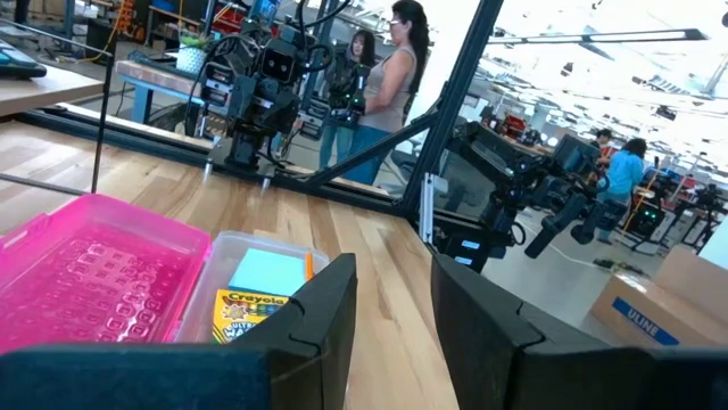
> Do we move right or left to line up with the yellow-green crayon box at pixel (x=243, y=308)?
left
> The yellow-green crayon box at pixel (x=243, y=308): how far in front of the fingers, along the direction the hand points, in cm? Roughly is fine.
about 17 cm
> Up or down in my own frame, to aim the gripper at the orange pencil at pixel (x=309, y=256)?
down
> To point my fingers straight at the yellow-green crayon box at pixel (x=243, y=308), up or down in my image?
down
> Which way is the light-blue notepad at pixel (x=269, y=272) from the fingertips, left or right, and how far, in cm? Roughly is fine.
11 cm to the left
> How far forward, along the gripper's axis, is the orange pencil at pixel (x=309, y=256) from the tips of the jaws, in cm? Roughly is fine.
about 29 cm
